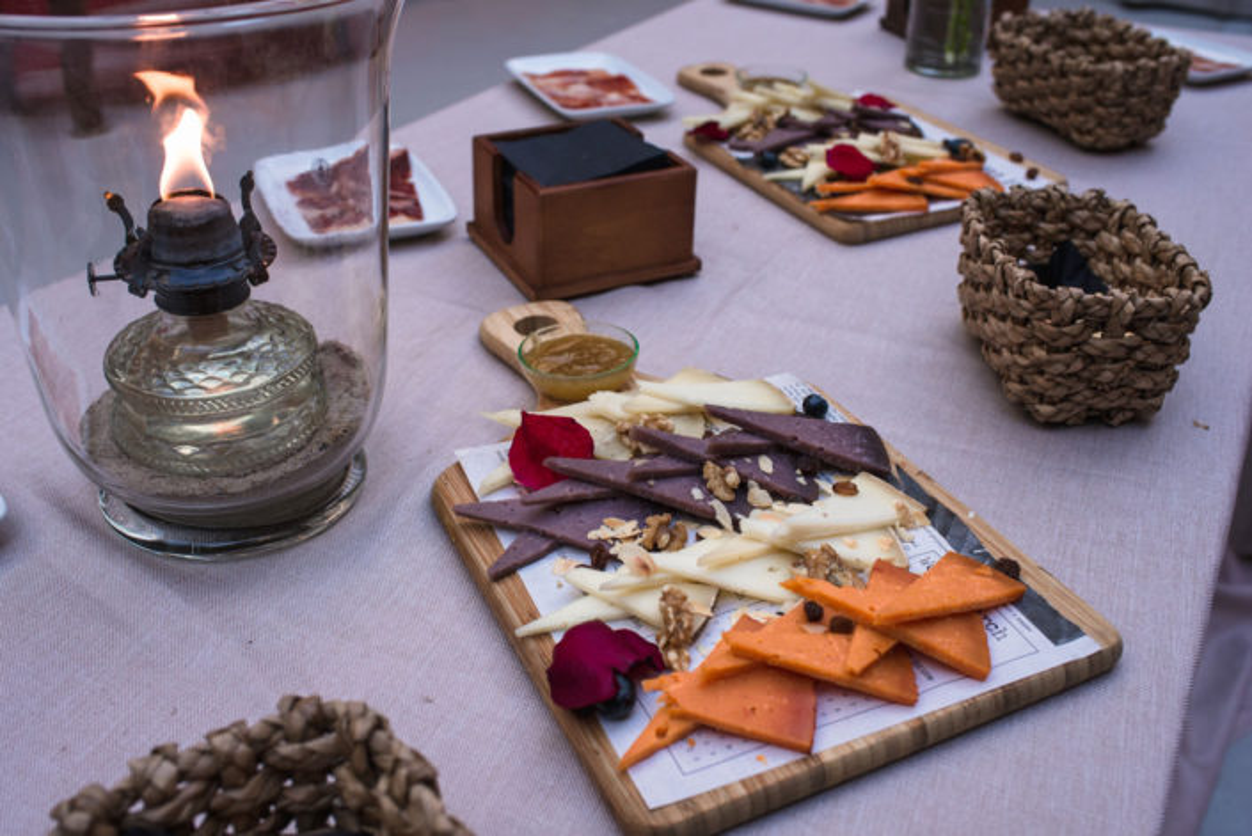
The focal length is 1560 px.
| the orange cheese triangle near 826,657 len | 99 mm |
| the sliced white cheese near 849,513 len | 95 mm |
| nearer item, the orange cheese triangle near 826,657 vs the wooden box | The orange cheese triangle |
